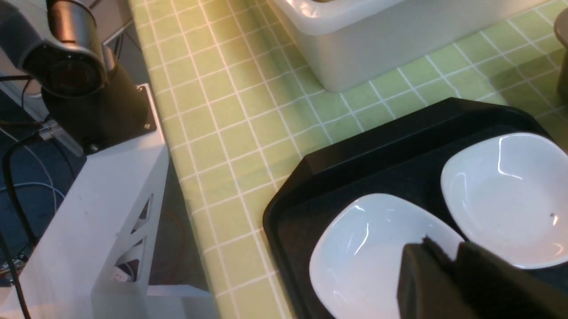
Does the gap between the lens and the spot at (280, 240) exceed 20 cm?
yep
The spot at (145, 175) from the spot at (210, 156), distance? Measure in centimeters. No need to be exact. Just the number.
10
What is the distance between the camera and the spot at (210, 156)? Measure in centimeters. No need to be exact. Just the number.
47
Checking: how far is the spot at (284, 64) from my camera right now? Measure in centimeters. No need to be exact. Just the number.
53
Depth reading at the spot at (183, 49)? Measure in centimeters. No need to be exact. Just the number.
58
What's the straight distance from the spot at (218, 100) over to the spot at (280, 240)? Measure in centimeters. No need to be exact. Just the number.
21
